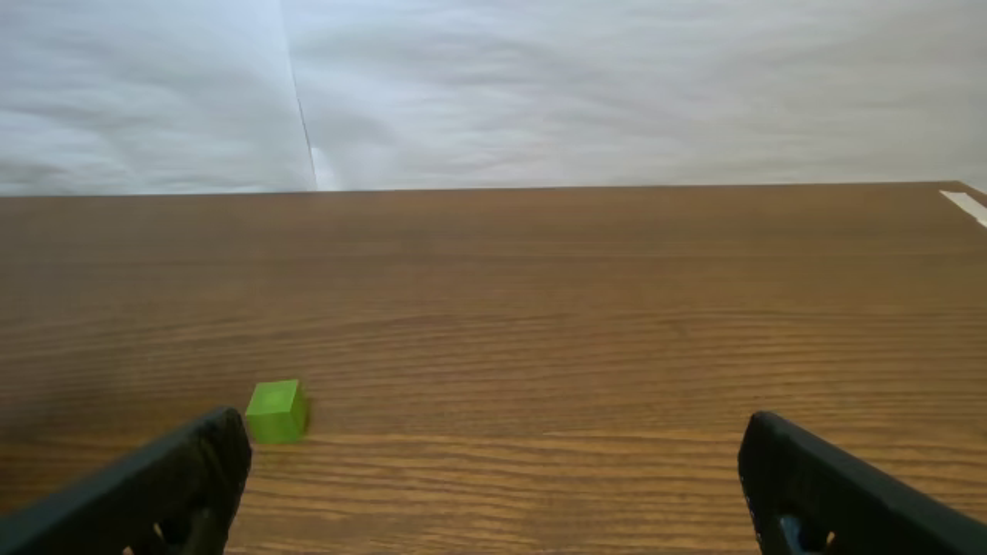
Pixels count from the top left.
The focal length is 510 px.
Question: Do you know how wide the green cube is?
Answer: about 3.6 centimeters

